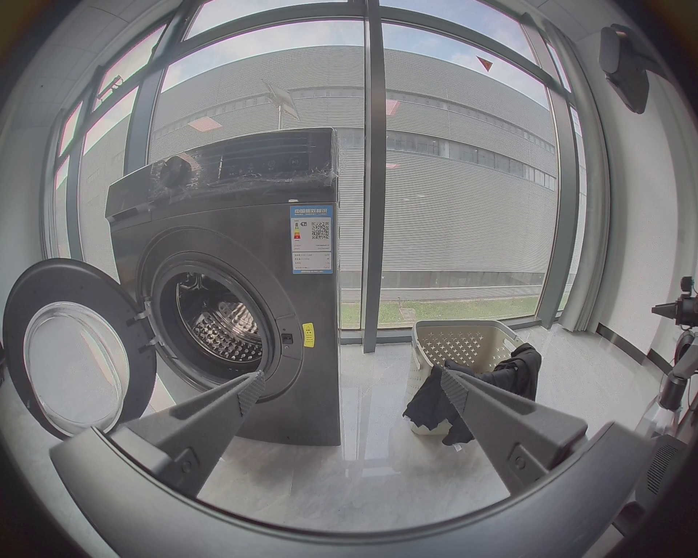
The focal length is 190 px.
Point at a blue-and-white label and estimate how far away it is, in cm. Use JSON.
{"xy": [312, 239], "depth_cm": 28.7}
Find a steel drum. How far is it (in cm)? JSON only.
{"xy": [217, 327], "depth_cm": 45.3}
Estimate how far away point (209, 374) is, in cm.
38.8
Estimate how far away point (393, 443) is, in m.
0.500
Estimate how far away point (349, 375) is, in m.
0.824
